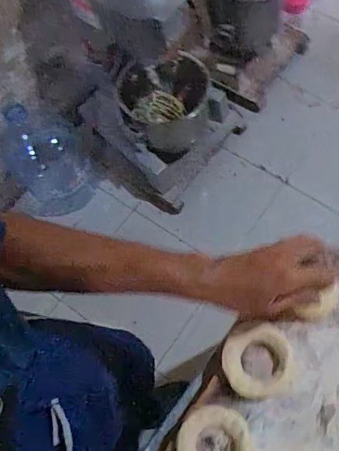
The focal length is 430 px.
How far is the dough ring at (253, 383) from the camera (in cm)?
48.7
